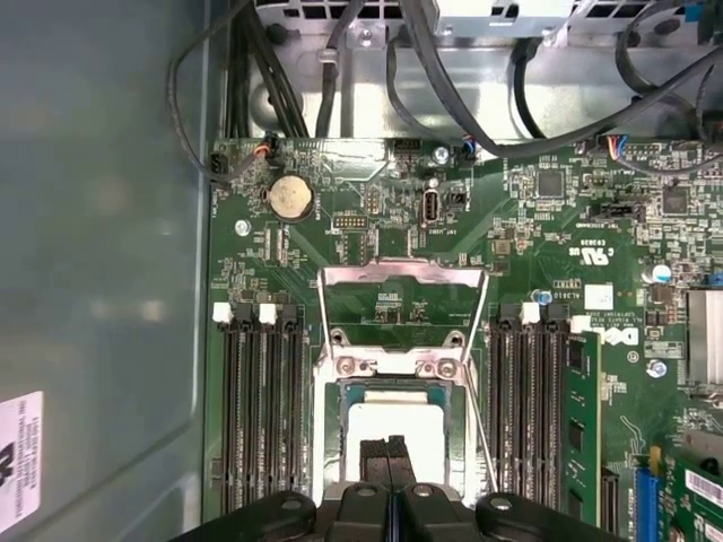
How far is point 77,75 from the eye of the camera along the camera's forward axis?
12.6 cm

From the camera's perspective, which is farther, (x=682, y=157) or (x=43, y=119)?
(x=682, y=157)

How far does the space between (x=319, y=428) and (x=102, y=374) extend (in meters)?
0.10

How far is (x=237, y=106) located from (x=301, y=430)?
16.6 centimetres

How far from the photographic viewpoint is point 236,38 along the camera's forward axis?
23.1cm

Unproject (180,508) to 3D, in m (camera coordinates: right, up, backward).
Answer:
(-0.079, -0.103, -0.196)

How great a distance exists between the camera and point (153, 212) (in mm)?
169

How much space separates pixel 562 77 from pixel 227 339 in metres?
0.21

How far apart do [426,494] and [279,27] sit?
22.6 cm

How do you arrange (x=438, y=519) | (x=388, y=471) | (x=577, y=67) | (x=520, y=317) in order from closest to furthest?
(x=438, y=519)
(x=388, y=471)
(x=520, y=317)
(x=577, y=67)

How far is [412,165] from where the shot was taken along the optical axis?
21.4cm

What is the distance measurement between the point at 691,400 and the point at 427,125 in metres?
0.18

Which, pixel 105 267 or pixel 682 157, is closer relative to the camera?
pixel 105 267

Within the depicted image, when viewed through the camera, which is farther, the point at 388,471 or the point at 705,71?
the point at 705,71

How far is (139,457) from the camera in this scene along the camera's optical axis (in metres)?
0.16

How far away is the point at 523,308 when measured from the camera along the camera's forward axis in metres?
0.19

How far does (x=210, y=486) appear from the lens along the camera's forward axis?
8.26 inches

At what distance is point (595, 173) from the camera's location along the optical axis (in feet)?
0.69

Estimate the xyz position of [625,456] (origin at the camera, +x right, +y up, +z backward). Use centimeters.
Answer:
(12.3, -8.4, -20.5)

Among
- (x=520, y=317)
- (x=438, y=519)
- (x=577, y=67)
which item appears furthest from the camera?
(x=577, y=67)

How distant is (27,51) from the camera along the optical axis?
0.11 metres

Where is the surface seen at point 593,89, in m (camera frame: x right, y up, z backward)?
(0.119, 0.094, -0.225)

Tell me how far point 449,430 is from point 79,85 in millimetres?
190
